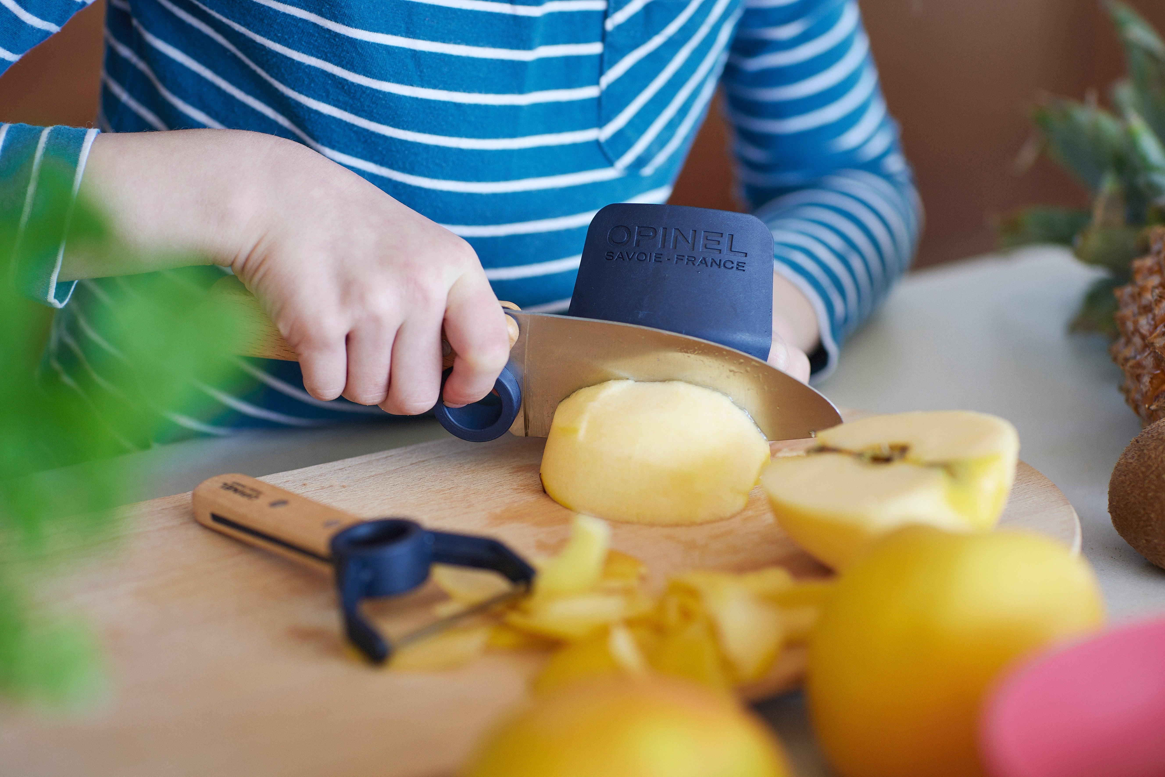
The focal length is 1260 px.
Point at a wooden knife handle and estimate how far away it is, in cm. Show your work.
Location: (272, 336)
Endpoints: (209, 301), (511, 347)
Span in pixels = sqrt((511 - 209)^2 + (347 - 301)^2) = 305 px
Real span ≈ 9.8 cm
Depth = focal length * real span / span in pixels = 1260 * 9.8 / 305 = 40.5 cm
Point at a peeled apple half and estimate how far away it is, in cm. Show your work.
Location: (894, 480)
Endpoints: (772, 506), (1017, 452)
Span in pixels = sqrt((1017 - 772)^2 + (506 - 452)^2) = 251 px
Real span ≈ 6.8 cm
Depth = focal length * real span / span in pixels = 1260 * 6.8 / 251 = 34.1 cm
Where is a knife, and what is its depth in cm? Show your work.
Location: (587, 365)
Endpoints: (215, 304), (829, 402)
Span in pixels = sqrt((829 - 215)^2 + (402 - 304)^2) = 622 px
Real span ≈ 20.2 cm
Depth = focal length * real span / span in pixels = 1260 * 20.2 / 622 = 40.9 cm
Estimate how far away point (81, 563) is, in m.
0.377
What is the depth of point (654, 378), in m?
0.412
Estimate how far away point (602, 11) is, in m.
0.497
